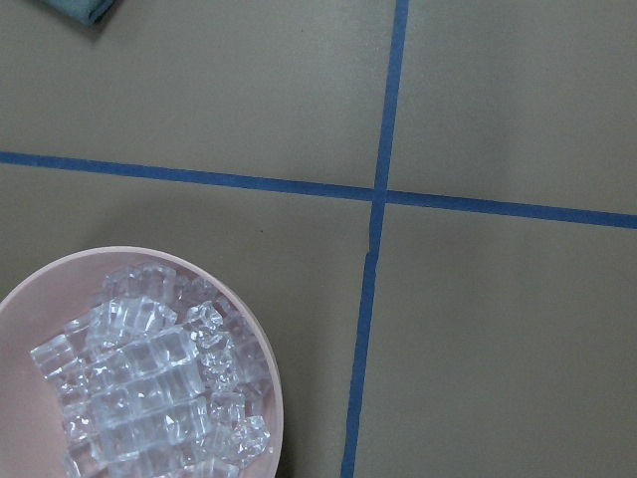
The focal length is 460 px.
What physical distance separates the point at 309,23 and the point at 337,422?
318 mm

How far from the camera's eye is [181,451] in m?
0.309

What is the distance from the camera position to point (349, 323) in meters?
0.359

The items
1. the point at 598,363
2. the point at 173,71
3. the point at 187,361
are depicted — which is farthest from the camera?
the point at 173,71

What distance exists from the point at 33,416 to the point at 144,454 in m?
0.088

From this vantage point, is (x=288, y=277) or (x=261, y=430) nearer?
(x=261, y=430)

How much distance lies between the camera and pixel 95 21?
0.390 meters

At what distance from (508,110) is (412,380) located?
221 millimetres

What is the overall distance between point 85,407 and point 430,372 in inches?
9.93

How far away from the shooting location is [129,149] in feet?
1.254

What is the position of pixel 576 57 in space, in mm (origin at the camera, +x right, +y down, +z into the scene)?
(197, -138, 351)

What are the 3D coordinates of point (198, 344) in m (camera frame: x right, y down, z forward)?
(-0.082, 0.072, 0.311)

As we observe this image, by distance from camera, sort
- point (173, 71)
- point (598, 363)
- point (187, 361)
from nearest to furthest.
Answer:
1. point (187, 361)
2. point (598, 363)
3. point (173, 71)

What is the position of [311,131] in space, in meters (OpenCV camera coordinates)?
(-0.007, -0.085, 0.368)

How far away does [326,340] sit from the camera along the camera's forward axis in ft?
1.181

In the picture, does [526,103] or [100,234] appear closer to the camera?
[526,103]

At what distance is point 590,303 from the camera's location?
0.343m

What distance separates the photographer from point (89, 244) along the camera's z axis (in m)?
0.382

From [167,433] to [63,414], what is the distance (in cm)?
8.7

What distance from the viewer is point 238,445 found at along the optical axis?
0.311 meters

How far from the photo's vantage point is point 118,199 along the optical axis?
1.252 ft

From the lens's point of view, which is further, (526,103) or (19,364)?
(526,103)

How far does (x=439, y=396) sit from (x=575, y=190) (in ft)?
0.613
